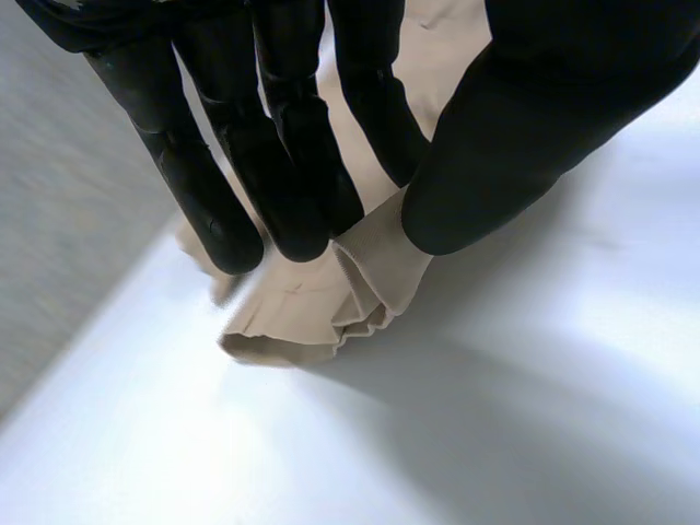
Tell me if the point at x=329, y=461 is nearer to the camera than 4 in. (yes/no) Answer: No
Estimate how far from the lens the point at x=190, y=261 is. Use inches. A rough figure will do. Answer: 23
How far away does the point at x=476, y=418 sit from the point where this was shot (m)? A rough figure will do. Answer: 0.21
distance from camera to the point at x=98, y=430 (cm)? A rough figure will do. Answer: 44
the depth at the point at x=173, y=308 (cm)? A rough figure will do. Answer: 52
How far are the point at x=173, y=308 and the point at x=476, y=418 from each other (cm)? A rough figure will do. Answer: 42
